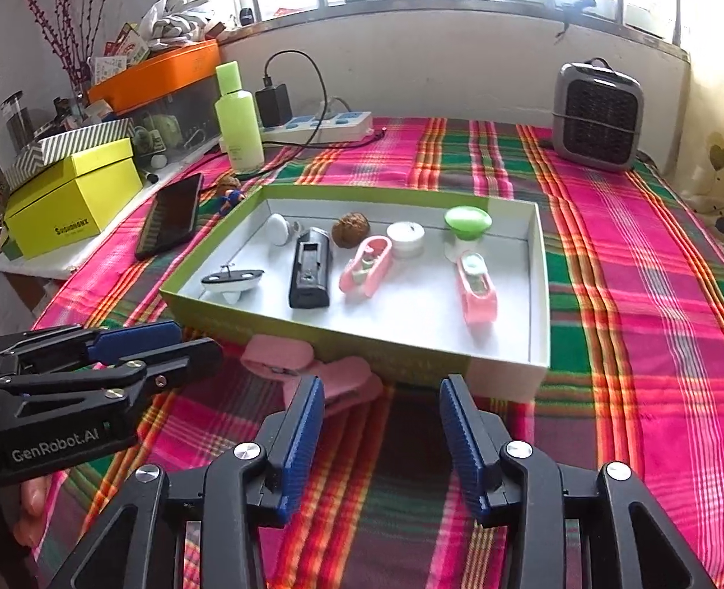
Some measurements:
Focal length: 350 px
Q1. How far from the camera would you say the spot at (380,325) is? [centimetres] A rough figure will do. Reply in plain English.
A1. The distance between the lens and the spot at (380,325) is 21 centimetres.

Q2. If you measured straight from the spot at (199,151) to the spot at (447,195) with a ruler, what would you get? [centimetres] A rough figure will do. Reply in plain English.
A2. The distance of the spot at (199,151) from the spot at (447,195) is about 54 centimetres.

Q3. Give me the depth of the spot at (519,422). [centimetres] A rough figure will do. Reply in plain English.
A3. The spot at (519,422) lies at roughly 15 centimetres from the camera.

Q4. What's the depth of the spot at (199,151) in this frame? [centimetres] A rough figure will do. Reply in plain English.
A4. The spot at (199,151) is at a depth of 58 centimetres.

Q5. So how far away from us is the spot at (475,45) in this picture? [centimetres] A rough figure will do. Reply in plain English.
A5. The range from the camera to the spot at (475,45) is 46 centimetres.

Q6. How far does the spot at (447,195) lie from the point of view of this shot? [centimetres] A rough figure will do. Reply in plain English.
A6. The camera's distance to the spot at (447,195) comes out to 25 centimetres.

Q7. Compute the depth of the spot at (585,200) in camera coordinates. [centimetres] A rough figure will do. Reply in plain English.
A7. The spot at (585,200) is at a depth of 29 centimetres.

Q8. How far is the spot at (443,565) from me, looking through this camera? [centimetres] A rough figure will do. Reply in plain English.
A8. From the lens, the spot at (443,565) is about 11 centimetres away.

